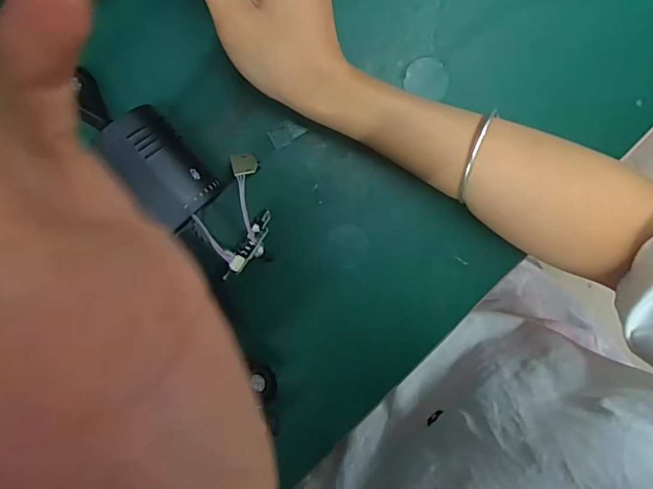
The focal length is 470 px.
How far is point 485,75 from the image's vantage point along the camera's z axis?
31.1cm

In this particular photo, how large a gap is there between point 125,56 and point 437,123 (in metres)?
0.198

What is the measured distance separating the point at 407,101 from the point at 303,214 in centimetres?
9.5

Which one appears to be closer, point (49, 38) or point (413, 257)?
point (49, 38)

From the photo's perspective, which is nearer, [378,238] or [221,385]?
[221,385]

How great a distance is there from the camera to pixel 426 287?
1.107 ft

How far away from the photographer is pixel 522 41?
0.311 meters

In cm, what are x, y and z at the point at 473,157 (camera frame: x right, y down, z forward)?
(8.2, -4.9, 26.7)

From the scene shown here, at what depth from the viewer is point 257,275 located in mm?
299

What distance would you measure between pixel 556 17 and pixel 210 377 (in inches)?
12.95

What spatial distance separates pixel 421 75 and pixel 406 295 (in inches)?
5.89

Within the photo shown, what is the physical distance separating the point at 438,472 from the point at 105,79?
0.293 meters

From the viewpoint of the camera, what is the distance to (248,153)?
0.300 metres

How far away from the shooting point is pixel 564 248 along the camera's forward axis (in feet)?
0.953

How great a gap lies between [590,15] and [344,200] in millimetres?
197

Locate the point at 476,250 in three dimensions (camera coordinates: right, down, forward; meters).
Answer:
(0.103, 0.004, 0.329)

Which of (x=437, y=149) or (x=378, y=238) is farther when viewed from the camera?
(x=378, y=238)

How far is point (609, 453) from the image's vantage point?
19.7 cm

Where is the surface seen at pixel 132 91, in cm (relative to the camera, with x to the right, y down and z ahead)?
(-12.3, -9.7, 28.9)

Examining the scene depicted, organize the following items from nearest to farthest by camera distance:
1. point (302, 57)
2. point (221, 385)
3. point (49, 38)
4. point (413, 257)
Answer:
point (49, 38) → point (221, 385) → point (302, 57) → point (413, 257)

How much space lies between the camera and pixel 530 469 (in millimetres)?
209

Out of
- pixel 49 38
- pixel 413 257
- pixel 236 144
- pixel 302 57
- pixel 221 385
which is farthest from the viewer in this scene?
pixel 413 257

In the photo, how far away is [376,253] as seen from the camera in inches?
12.94
